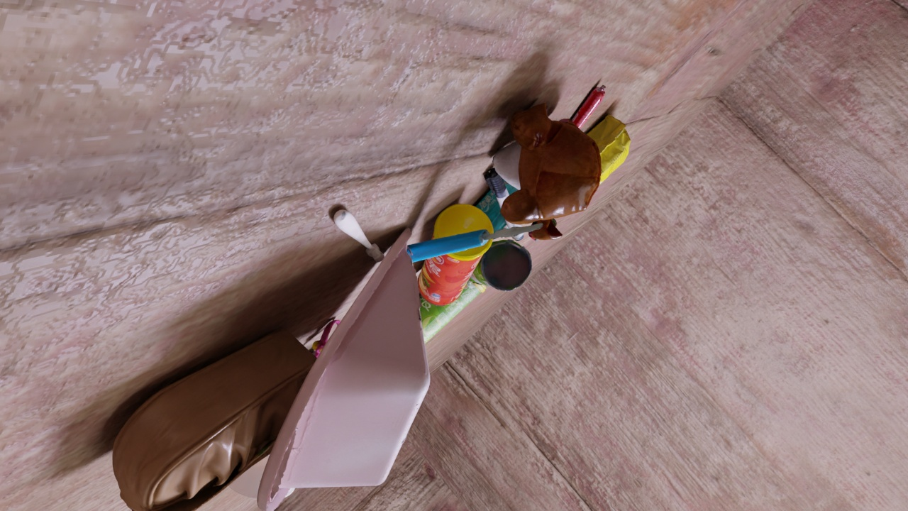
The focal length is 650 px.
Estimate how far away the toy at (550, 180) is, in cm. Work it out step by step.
Edges: (544, 103), (544, 239)
Real span across the line of sight ≈ 14.9 cm
Span in pixels = 239 - 103 = 136 px
Distance = focal length · real span / span in pixels = 650 · 14.9 / 136 = 71.2 cm
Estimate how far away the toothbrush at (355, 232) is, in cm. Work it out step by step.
Edges: (335, 211), (382, 259)
Real span across the line of sight ≈ 6.2 cm
Span in pixels = √((382 - 335)² + (259 - 211)²) = 67 px
Distance = focal length · real span / span in pixels = 650 · 6.2 / 67 = 60.1 cm
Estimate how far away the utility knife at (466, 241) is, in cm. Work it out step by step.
Edges: (408, 254), (539, 223)
Real span across the line of sight ≈ 14.4 cm
Span in pixels = √((539 - 408)² + (254 - 223)²) = 135 px
Distance = focal length · real span / span in pixels = 650 · 14.4 / 135 = 69.3 cm
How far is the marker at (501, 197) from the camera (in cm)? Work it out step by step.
Edges: (487, 168), (521, 240)
Real span across the line of sight ≈ 10.0 cm
Span in pixels = √((521 - 487)² + (240 - 168)²) = 80 px
Distance = focal length · real span / span in pixels = 650 · 10.0 / 80 = 81.2 cm
